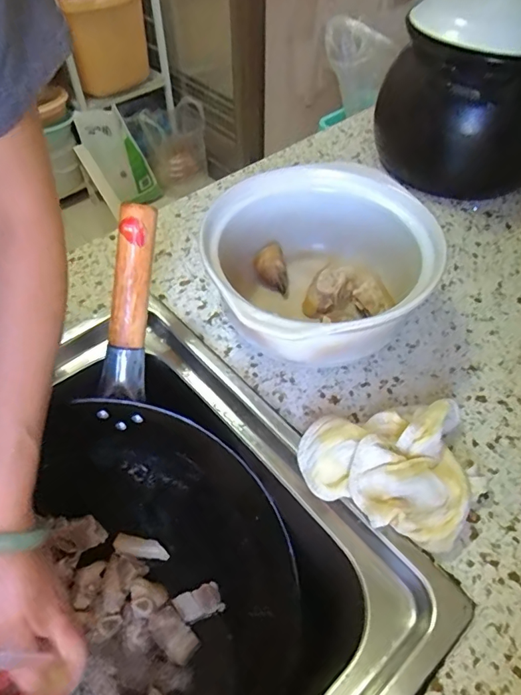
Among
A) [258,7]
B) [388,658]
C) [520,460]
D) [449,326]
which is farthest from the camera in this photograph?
[258,7]

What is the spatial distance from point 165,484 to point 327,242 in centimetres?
29.8

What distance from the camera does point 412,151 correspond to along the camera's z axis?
58.5 cm

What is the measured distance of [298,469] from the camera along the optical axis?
379 mm

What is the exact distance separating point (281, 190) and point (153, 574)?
0.41 m

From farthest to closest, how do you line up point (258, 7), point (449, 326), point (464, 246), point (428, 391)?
point (258, 7) → point (464, 246) → point (449, 326) → point (428, 391)

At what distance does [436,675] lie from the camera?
295 mm

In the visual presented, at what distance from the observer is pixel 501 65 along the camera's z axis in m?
0.47

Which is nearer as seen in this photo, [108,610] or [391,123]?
[108,610]

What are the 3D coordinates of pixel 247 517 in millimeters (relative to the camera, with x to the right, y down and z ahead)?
(-12, 162, 452)

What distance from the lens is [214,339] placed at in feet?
1.52

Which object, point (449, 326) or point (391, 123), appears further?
point (391, 123)

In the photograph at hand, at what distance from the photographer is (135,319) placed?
15.94 inches

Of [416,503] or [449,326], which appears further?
[449,326]

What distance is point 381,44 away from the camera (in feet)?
2.26

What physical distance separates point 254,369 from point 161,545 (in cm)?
21.3

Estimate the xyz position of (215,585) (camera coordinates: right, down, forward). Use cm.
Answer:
(-4.5, 23.8, 47.3)

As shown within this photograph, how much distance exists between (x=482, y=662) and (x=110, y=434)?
13.65 inches

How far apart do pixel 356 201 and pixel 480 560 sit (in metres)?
0.33

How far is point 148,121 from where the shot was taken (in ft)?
5.59

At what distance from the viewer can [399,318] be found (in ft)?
1.20

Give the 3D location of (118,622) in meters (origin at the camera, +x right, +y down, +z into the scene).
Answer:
(-0.140, 0.271, 0.467)

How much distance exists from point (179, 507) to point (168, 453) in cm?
6.3
